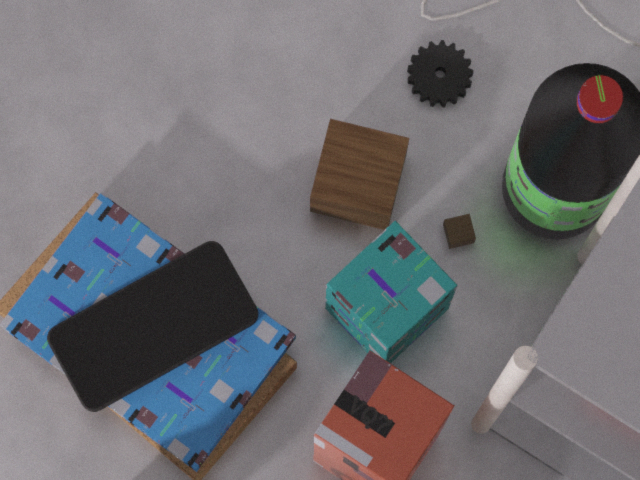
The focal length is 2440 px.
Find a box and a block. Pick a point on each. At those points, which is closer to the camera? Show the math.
Box: at (380, 424), depth ~ 172.8 cm
Block: at (459, 231), depth ~ 195.7 cm
Compare the depths: 172.8 < 195.7
Answer: box
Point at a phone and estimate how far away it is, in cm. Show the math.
Location: (152, 326)
Opposite edges: (65, 374), (239, 278)
Size in pixels = sqrt((239 - 65)**2 + (374 - 278)**2) = 199 px
Actual size ~ 15.4 cm
Distance = focal length * actual size / size in pixels = 2440 * 15.4 / 199 = 188.8 cm
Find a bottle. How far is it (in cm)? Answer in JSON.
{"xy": [572, 150], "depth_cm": 172.6}
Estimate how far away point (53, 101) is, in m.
1.996
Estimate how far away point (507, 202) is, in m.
1.968
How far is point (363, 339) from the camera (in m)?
1.914
